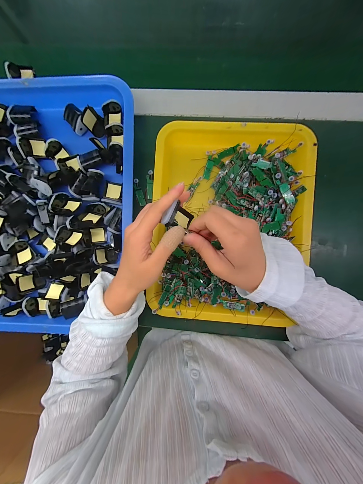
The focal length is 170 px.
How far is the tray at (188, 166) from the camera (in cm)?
29.2
